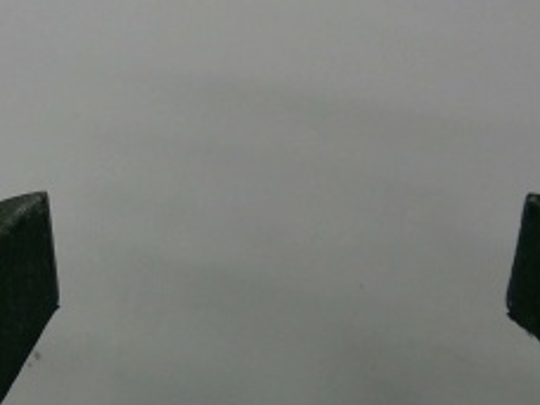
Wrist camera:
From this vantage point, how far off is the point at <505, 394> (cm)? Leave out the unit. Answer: 12.7
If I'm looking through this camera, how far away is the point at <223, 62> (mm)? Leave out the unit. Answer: 176
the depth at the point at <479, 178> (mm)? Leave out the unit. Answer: 160
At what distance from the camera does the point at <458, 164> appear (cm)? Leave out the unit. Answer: 16.3
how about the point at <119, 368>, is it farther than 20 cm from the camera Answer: No
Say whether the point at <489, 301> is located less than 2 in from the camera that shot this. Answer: No
